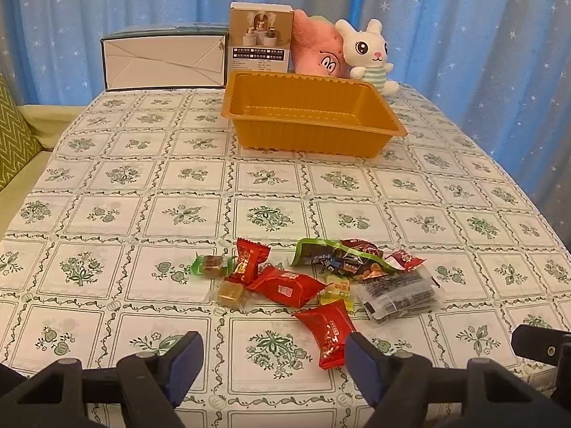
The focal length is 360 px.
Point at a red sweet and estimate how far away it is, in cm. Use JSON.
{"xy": [250, 255], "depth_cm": 34.2}
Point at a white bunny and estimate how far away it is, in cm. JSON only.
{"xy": [364, 48], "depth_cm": 66.1}
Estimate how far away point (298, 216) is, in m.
0.423
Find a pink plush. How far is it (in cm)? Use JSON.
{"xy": [316, 42], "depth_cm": 68.5}
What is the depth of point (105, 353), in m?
0.274
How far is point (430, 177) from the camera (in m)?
0.527
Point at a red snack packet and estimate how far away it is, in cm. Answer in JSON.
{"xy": [330, 324], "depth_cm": 28.4}
